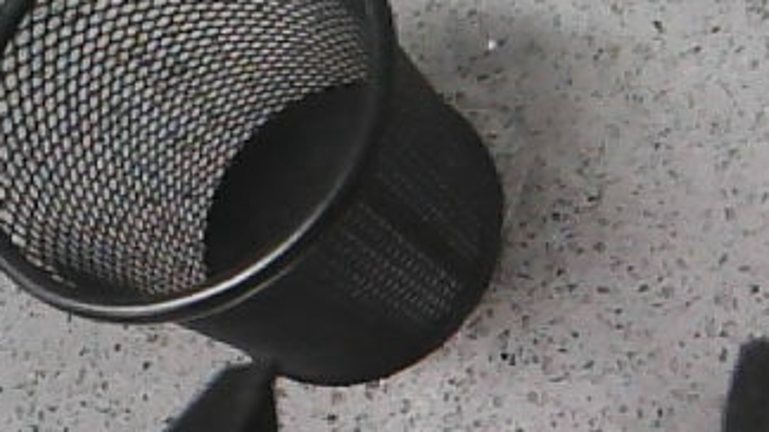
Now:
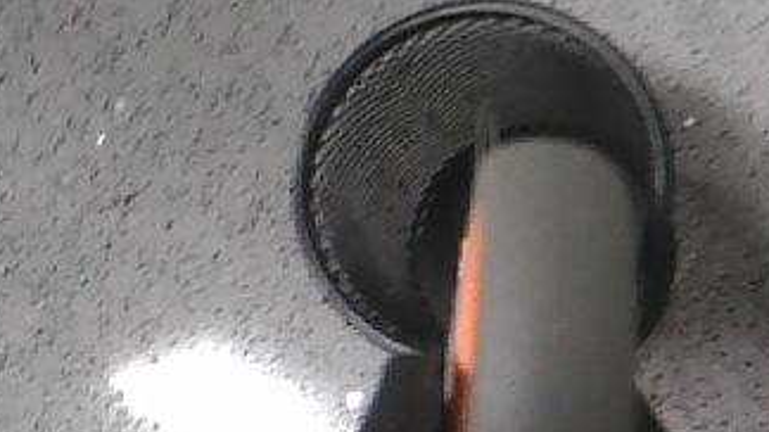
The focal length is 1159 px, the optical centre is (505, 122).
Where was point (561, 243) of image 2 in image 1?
moved
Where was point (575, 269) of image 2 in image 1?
moved
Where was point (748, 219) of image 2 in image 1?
[572, 125]
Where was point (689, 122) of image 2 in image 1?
[490, 39]
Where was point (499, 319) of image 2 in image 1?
moved
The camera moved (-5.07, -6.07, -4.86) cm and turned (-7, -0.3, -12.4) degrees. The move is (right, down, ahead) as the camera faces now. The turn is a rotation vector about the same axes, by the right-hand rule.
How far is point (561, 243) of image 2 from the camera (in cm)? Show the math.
Same point in image 1: it moved, so can't triangulate
Estimated depth ≈ 7.8 cm
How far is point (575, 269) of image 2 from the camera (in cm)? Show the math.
Same point in image 1: it moved, so can't triangulate
Estimated depth ≈ 7.7 cm
